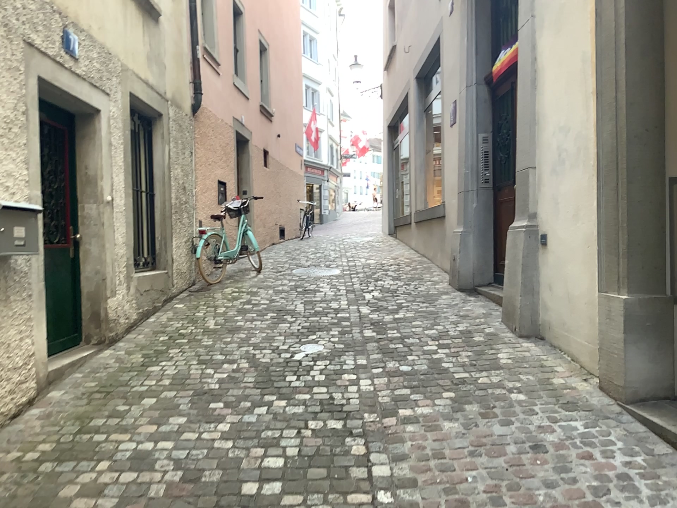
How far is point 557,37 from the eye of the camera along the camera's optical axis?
160 inches

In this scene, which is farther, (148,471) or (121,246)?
(121,246)

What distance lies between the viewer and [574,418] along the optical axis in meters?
2.95

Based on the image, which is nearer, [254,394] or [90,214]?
[254,394]

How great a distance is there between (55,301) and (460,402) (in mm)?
2914

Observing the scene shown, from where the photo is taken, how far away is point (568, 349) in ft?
12.9

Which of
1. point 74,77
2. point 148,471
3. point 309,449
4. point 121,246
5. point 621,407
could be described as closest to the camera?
point 148,471

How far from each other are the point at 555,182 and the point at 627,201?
1.01m

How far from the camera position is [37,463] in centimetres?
264

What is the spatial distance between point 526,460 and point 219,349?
258 cm

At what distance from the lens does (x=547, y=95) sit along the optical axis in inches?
168

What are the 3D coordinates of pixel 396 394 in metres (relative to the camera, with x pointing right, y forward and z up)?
(0.39, 3.42, -0.85)

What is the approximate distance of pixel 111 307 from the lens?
463cm

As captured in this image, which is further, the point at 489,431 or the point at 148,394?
the point at 148,394

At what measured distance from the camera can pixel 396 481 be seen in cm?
245

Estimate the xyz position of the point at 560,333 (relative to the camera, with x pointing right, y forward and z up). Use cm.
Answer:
(163, 403, -57)

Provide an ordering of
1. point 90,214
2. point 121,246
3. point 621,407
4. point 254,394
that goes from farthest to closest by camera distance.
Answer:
point 121,246 → point 90,214 → point 254,394 → point 621,407

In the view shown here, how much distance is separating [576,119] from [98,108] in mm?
3556

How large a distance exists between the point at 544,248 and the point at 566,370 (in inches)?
41.4

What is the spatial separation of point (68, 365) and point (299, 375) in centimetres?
165

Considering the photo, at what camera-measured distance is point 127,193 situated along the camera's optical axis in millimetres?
4992

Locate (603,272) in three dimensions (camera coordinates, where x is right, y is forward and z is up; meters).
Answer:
(1.56, 3.25, -0.11)

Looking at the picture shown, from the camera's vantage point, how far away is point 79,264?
4.50 meters
